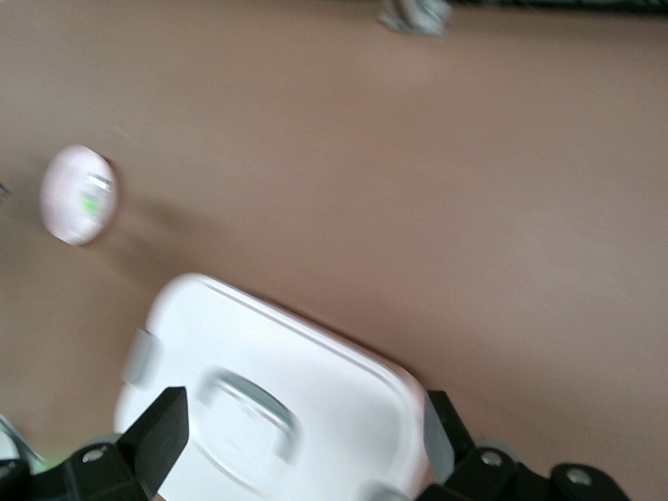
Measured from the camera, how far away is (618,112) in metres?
0.434

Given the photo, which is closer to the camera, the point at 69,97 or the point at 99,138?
the point at 99,138

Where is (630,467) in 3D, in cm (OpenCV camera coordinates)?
(29.0, 21.2, 39.5)

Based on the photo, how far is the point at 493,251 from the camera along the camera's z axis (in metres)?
0.471

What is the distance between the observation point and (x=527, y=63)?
479mm

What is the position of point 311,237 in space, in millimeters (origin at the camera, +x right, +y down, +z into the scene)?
(-36, -21, 574)

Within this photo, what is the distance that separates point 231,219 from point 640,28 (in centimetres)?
56.9

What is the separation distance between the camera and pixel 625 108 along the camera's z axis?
43.2 cm

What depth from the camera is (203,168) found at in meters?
0.679

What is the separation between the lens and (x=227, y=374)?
0.434 metres

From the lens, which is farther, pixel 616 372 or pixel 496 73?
pixel 496 73

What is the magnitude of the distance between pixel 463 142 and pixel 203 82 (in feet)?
1.540

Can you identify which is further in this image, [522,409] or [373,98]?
[373,98]

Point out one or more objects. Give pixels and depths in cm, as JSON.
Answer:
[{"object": "box", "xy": [281, 407], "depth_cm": 38.8}]

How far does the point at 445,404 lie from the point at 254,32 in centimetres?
69.9

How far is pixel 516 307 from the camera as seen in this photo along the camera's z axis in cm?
45.4

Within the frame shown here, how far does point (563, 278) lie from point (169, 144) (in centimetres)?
65.4

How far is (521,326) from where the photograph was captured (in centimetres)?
44.9
